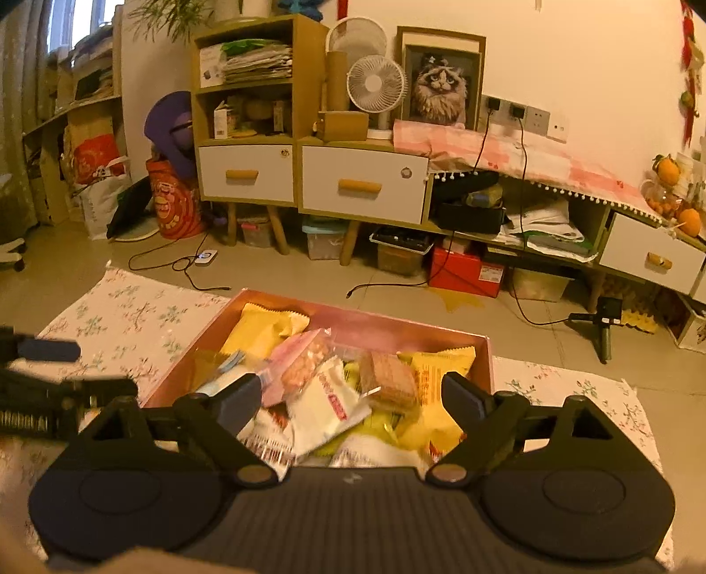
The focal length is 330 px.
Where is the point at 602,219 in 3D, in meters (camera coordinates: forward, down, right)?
(0.733, -0.202, 0.713)

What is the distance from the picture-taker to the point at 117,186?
1.21 meters

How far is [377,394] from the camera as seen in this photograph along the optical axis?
8.08 inches

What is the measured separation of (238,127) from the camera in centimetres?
97.3

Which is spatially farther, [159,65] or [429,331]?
[159,65]

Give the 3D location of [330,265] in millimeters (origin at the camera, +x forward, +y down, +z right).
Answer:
(1098, -73, -76)

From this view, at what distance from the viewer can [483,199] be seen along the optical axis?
799 mm

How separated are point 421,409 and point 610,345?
0.87m

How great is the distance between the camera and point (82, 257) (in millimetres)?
1125

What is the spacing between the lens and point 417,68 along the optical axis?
889mm

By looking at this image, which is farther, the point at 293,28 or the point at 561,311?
the point at 561,311

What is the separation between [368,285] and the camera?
101.8cm

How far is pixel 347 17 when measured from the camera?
819 millimetres

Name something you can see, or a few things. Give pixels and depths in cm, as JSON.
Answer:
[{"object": "small tripod", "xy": [602, 323], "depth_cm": 73.8}, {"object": "brown wafer packet", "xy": [389, 380], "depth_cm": 21.2}]

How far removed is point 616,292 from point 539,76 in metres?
0.79

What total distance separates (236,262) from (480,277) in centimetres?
80.6

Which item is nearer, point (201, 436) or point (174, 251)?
point (201, 436)

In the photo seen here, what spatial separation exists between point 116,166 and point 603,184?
1.88 meters
